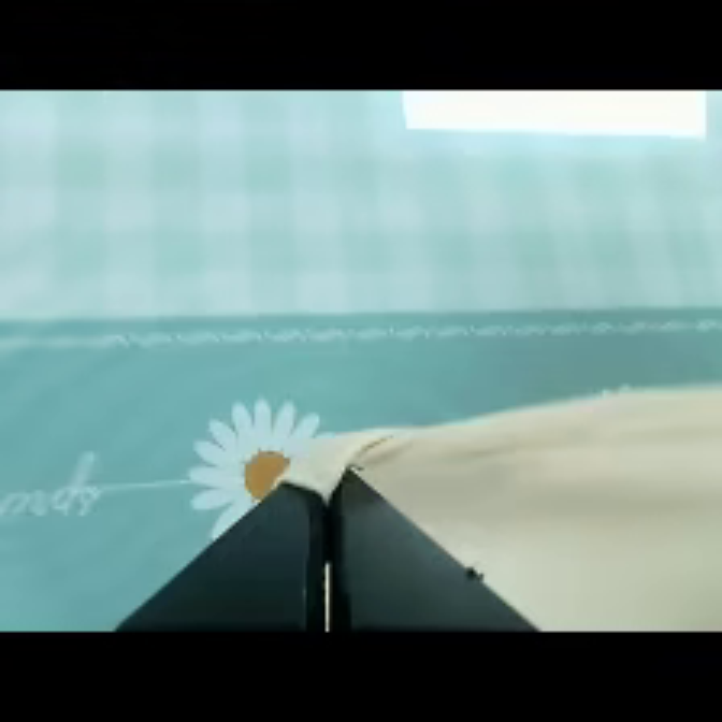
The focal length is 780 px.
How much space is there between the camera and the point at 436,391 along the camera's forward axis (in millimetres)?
615

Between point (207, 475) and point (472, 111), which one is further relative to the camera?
point (472, 111)

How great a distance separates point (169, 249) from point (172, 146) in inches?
3.72

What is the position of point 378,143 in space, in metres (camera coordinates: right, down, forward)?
(0.037, -0.200, 0.673)

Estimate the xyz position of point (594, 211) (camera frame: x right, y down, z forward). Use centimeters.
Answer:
(23.2, -14.6, 69.4)

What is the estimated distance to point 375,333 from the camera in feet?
2.032

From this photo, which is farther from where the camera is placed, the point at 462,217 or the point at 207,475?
the point at 462,217

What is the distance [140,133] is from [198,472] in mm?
286

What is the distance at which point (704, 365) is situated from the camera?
2.203 feet

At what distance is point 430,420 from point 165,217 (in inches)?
10.40

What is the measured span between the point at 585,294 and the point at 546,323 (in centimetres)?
4.8

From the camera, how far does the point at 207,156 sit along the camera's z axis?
0.641 metres

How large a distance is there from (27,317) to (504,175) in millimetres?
417

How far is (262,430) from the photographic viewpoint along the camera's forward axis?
22.68 inches

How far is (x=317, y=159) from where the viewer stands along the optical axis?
0.658m

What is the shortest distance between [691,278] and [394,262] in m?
0.275

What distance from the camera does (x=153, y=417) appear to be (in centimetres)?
56.4

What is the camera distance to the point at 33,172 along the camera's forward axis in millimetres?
607

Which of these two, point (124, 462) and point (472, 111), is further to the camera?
point (472, 111)

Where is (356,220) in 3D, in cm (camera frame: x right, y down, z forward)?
(1.6, -12.8, 64.7)

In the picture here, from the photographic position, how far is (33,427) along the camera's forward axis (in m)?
0.545
